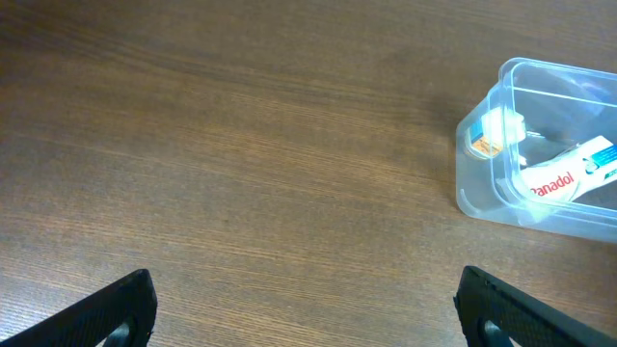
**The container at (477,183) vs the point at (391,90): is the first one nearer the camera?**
Yes.

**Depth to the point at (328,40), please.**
Around 38.0 cm.

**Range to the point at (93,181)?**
Around 29.8 cm.

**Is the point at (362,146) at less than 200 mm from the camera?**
No.

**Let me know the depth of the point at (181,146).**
Around 31.8 cm.

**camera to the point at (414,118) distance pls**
Around 35.7 cm.

